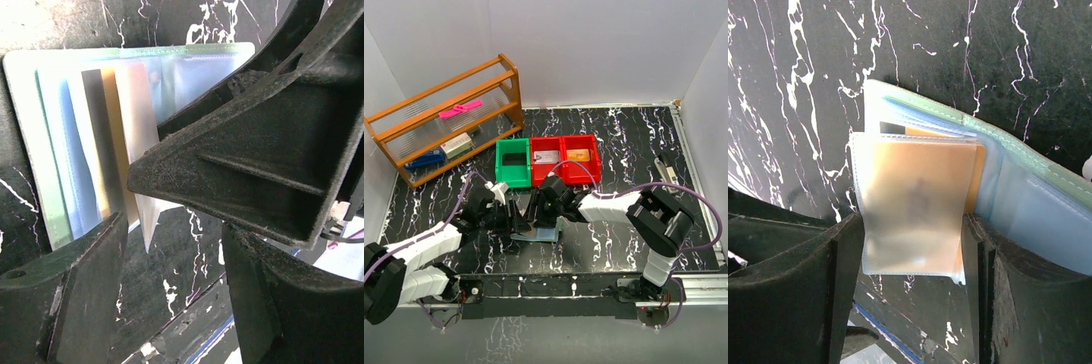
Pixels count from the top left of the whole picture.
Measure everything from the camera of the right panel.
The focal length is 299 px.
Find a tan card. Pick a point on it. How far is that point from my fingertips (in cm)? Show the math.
Where the fingertips would meet: pixel (913, 218), depth ≈ 14.9 cm
Tan card: pixel (918, 185), depth ≈ 13.2 cm
Ahead = object depth − fingertip depth = 13.2 − 14.9 = -1.7 cm
Right of the fingertips ≈ 0.3 cm
Down from the fingertips ≈ -1.6 cm
Distance = √(ahead² + right² + down²) = √((-1.7)² + 0.3² + (-1.6)²) = 2.4 cm
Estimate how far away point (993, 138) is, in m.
0.118
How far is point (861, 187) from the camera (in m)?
0.133
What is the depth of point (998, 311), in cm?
8.3
